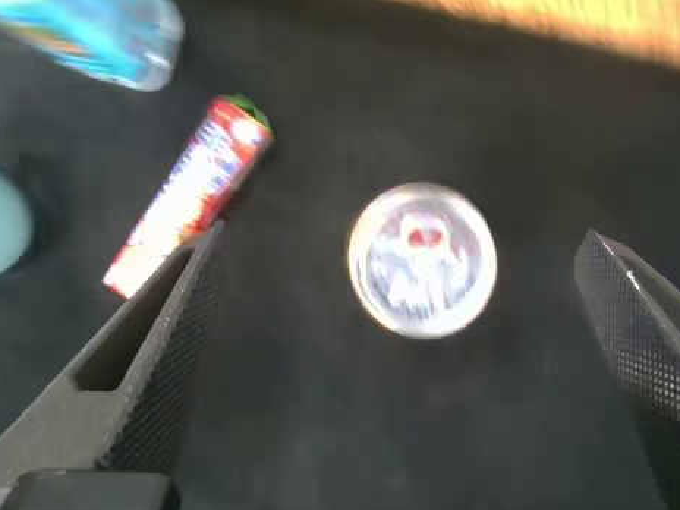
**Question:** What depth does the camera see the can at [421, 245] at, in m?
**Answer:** 0.197

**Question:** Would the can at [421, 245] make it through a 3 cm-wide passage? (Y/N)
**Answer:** N

